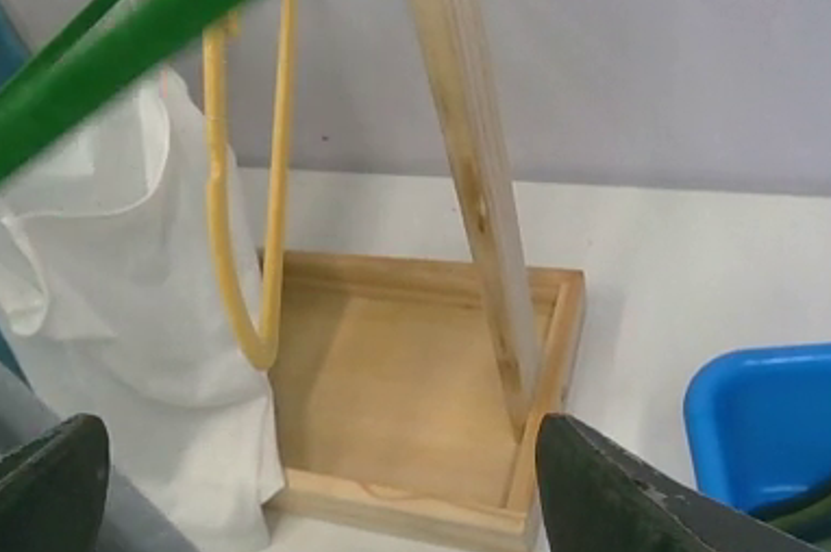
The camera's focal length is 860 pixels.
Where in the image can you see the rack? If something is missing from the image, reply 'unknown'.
(x=447, y=68)
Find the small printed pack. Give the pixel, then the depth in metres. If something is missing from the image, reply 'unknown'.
unknown
